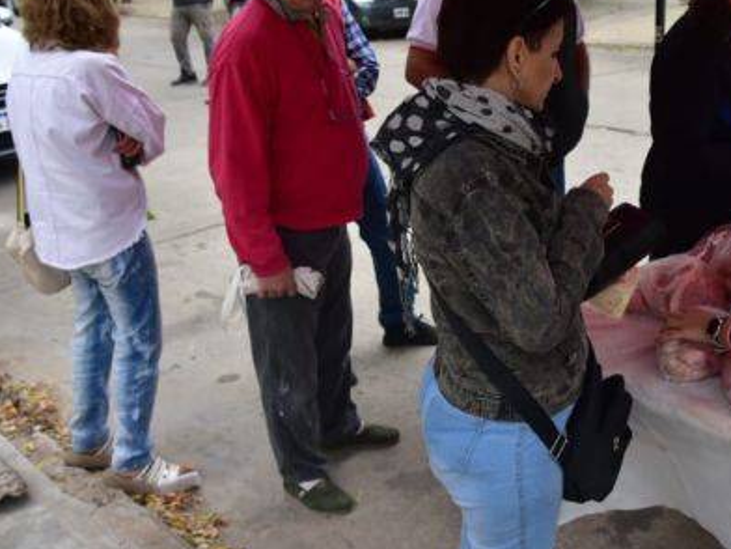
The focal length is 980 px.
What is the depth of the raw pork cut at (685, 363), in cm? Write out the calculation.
Opposite edges: (657, 357), (720, 368)
Real span ≈ 14.4 cm
Apparent span = sqrt((720 - 657)^2 + (368 - 357)^2) = 64 px
Distance = focal length * real span / apparent span = 980 * 14.4 / 64 = 220.5 cm
